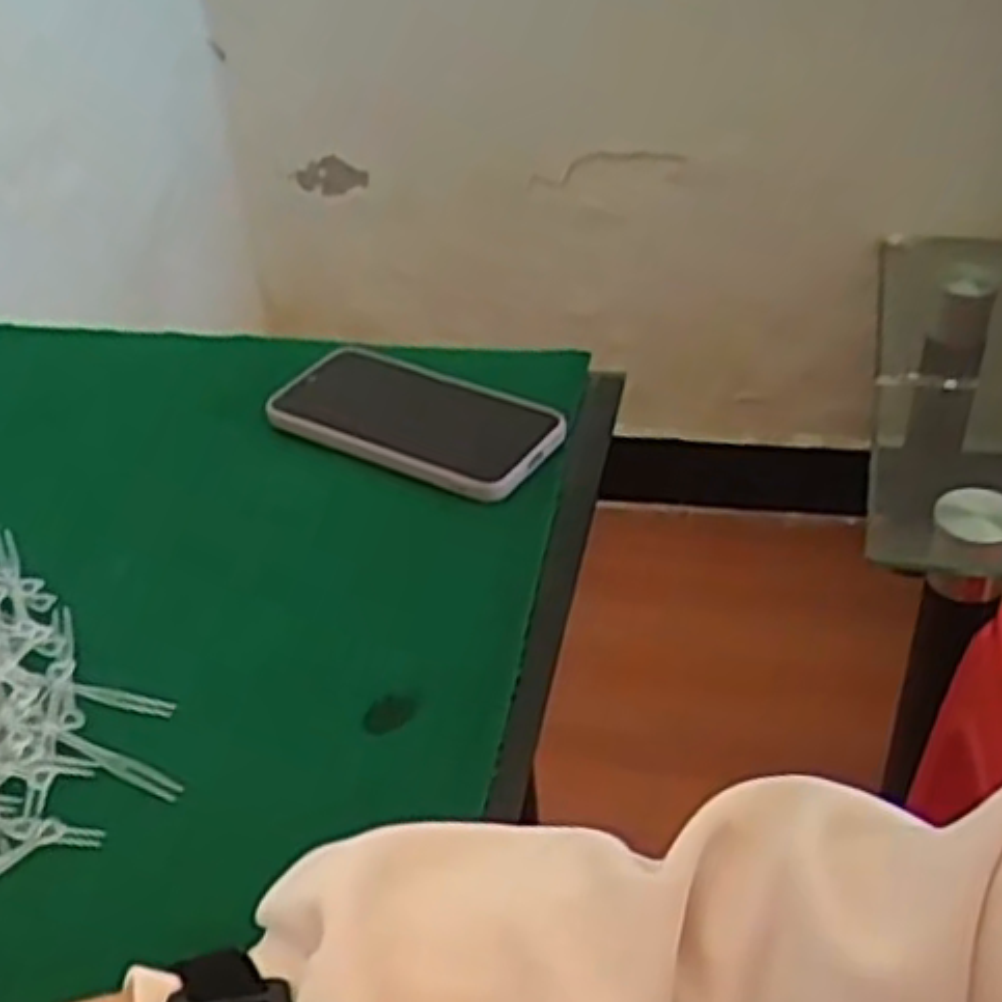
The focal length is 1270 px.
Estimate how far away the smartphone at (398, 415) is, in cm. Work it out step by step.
Edge pixels: (287, 383), (544, 463)
True span across the view ≈ 14.8 cm
Apparent span = √((544 - 287)² + (463 - 383)²) = 269 px
Depth = focal length · true span / apparent span = 1270 · 14.8 / 269 = 69.9 cm
